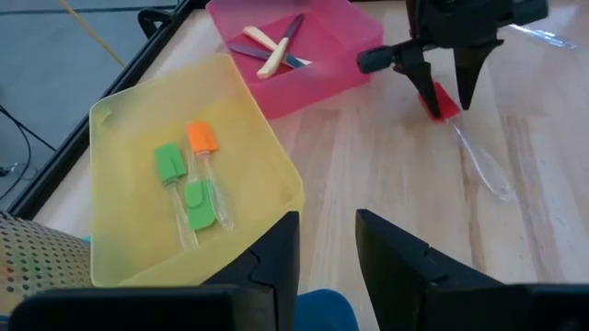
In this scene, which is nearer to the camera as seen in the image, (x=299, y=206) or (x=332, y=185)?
(x=299, y=206)

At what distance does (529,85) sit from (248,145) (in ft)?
1.197

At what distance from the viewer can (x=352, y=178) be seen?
32.9 cm

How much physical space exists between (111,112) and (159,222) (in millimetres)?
168

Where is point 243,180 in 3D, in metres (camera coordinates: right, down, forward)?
(-0.063, 0.014, 0.350)

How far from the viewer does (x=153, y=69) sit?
20.67 inches

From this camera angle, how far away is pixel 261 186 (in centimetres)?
34.1

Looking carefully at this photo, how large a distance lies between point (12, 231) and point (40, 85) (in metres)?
2.828

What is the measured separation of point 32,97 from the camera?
2.206m

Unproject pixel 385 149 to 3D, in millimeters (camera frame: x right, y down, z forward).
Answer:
(102, -22, 346)

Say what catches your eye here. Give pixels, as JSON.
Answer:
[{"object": "clear handle", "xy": [483, 161]}]

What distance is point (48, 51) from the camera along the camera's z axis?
2.604 metres

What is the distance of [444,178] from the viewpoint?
1.020 ft

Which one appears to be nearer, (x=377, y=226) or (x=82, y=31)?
(x=377, y=226)

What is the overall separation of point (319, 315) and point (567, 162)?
296 mm

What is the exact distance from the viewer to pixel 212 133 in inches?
15.81

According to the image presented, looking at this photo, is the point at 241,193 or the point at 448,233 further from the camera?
the point at 241,193

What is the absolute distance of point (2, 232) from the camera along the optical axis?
21.2 cm
